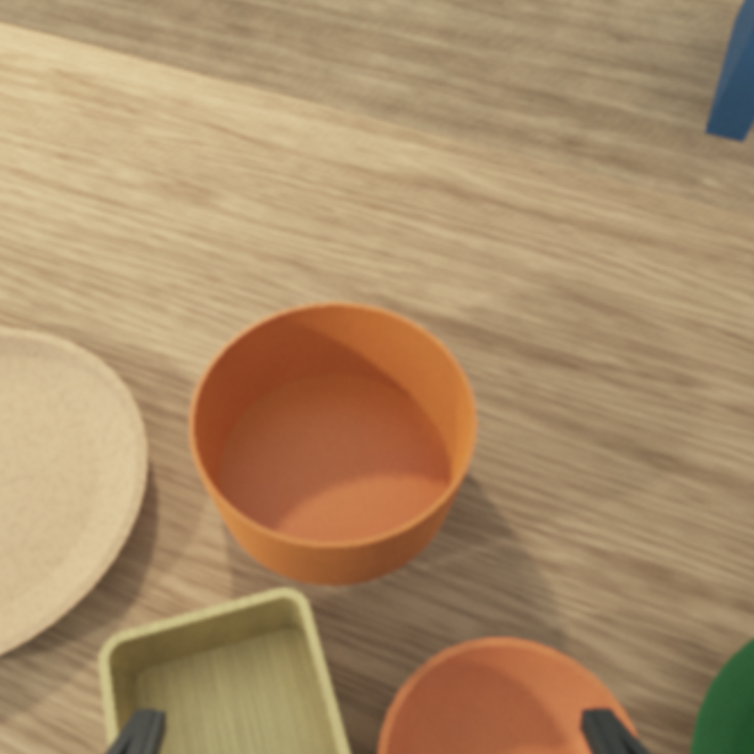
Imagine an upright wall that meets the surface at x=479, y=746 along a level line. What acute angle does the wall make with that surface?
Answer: 90°.
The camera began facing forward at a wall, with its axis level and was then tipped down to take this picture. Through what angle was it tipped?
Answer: 55°.
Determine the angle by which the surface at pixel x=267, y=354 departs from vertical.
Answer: 4°.
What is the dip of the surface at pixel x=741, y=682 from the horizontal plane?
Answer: 28°.
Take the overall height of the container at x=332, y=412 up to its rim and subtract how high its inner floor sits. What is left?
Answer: 4.7 centimeters.
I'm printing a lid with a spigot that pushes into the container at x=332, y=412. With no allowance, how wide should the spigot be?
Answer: 11.2 centimeters.
